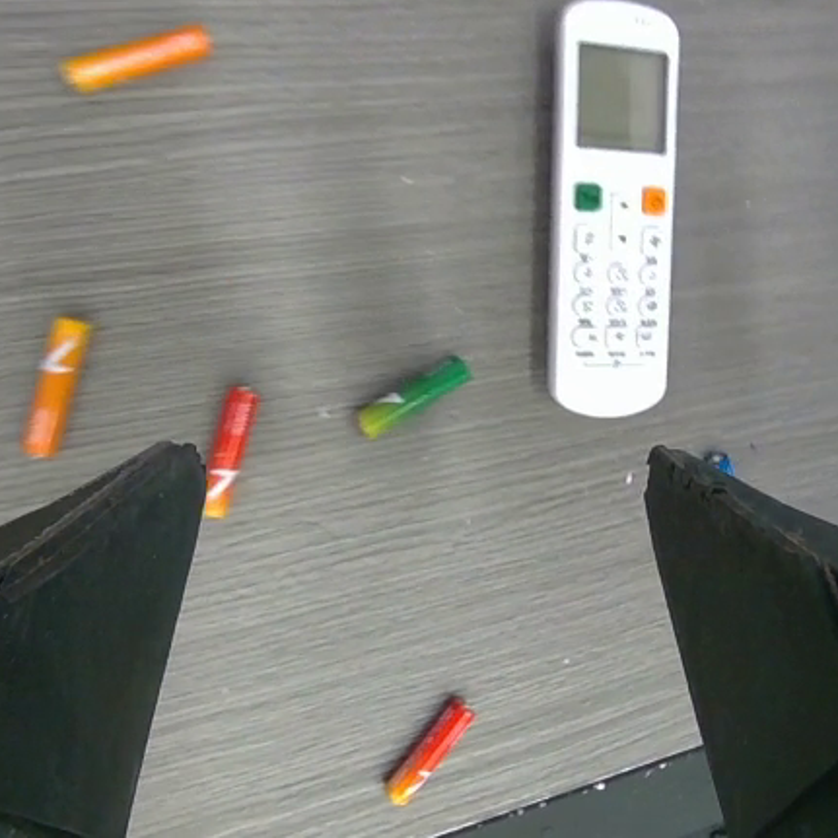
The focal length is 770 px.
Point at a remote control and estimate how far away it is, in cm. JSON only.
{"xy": [615, 166], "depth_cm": 26.7}
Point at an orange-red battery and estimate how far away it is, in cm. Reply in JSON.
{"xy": [453, 720], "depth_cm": 28.4}
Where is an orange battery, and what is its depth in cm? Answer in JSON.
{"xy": [70, 333], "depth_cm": 22.7}
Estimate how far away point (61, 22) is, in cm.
22.5
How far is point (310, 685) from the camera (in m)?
0.273
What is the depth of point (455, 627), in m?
0.289
